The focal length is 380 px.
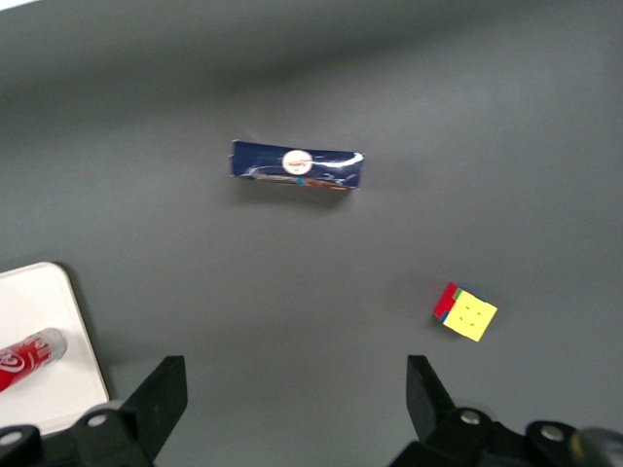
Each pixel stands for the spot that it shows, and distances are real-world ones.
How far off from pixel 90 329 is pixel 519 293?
2.223ft

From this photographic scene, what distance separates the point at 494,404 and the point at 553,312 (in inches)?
6.80

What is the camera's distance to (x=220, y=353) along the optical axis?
1.943 feet

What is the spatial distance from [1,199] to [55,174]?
3.74 inches

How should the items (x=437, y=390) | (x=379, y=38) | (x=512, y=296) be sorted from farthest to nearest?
(x=512, y=296) > (x=379, y=38) > (x=437, y=390)

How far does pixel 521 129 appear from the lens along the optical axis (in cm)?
55.4

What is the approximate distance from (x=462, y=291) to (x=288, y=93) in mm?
380

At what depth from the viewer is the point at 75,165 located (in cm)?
56.6

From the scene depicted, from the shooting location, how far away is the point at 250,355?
1.942 ft

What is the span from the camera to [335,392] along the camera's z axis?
1.957 ft

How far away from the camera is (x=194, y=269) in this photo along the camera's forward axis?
1.902 feet

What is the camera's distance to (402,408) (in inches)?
23.55

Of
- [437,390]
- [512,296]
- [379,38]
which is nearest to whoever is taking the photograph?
[437,390]

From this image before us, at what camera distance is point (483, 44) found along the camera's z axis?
0.543 meters

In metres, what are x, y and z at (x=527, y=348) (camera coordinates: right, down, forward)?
(0.333, 0.182, 0.587)

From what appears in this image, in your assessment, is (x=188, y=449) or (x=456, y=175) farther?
(x=188, y=449)

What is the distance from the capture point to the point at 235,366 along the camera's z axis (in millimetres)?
594

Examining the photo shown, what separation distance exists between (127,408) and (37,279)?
611 millimetres

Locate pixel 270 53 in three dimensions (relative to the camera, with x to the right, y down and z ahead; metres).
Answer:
(-0.067, -0.264, 0.547)

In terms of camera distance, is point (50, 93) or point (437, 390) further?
point (50, 93)

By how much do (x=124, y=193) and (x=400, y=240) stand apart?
428mm

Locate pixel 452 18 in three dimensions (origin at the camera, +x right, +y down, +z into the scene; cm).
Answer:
(19.8, -31.3, 54.0)

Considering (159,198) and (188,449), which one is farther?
(188,449)
